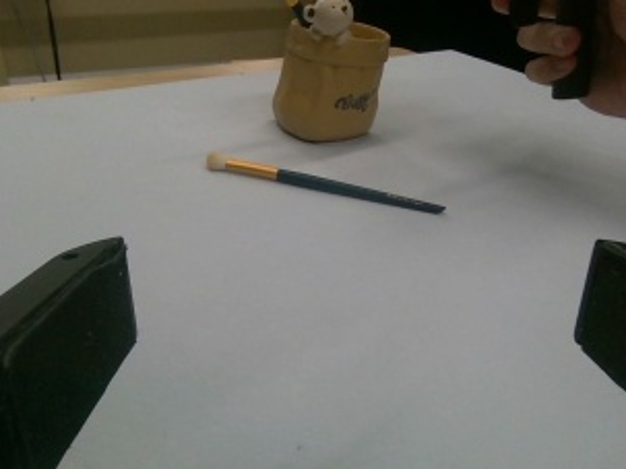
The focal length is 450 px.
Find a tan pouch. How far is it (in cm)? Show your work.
Position in the image: (331, 73)
Endpoints: (281, 71), (376, 90)
Size in pixels = √((376 − 281)² + (90 − 71)²) = 97 px
Physical size ≈ 7.4 cm
Depth = focal length × physical size ÷ size in pixels = 450 × 7.4 ÷ 97 = 34.3 cm
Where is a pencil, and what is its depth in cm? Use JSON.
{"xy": [222, 162], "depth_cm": 29.2}
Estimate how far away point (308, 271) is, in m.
0.22
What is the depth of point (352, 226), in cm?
26.2
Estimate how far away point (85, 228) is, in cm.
22.9
